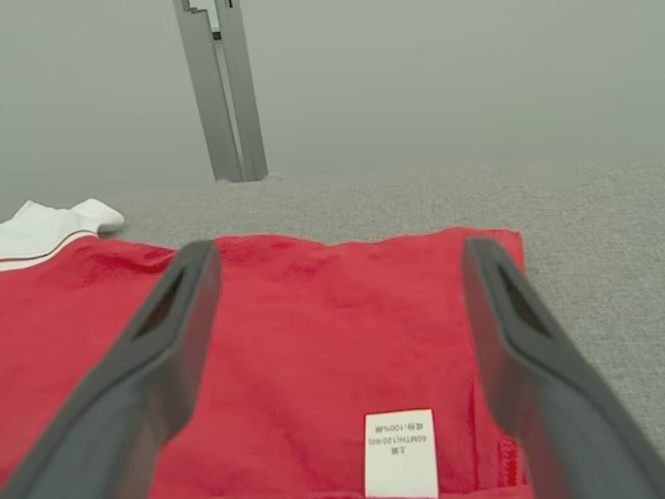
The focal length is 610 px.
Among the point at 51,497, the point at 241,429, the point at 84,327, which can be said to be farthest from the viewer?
the point at 84,327

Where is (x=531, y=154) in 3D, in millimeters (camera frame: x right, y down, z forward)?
(258, -123, 783)

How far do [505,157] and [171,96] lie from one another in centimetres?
44.4

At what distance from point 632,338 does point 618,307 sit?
0.02 meters

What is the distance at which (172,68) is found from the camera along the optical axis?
758 mm

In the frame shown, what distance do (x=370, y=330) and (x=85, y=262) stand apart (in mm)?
187

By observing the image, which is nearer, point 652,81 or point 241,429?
point 241,429

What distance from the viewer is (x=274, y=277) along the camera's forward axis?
0.35 metres

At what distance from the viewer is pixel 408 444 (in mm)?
230

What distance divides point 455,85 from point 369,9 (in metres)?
0.14

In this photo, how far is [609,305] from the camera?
0.32m

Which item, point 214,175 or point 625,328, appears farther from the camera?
point 214,175

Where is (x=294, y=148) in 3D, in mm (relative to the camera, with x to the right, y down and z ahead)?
(-50, -136, 804)

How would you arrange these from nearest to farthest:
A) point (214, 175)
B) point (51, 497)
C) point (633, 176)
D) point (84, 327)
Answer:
point (51, 497) < point (84, 327) < point (633, 176) < point (214, 175)

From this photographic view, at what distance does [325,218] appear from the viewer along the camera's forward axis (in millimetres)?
428

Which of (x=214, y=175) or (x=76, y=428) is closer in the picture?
(x=76, y=428)

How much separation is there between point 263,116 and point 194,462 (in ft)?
1.95

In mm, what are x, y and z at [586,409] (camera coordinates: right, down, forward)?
(31, 19, 75)

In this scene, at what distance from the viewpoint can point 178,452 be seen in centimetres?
25.6

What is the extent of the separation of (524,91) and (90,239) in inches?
22.29

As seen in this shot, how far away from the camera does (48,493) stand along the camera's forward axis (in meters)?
0.06

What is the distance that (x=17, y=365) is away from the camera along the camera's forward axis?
0.31 m

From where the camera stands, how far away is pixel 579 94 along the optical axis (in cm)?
74.2
